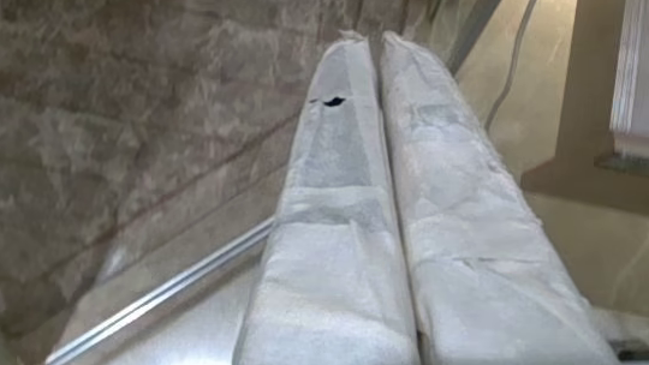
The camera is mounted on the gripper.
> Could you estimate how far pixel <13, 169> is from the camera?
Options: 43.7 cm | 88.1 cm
88.1 cm
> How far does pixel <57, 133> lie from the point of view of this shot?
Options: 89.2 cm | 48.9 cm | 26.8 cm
89.2 cm
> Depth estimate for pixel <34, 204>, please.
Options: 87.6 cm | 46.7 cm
87.6 cm
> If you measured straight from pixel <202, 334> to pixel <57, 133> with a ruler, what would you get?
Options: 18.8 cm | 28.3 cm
28.3 cm
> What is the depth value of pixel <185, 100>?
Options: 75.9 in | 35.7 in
35.7 in
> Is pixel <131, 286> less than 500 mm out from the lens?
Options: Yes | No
No
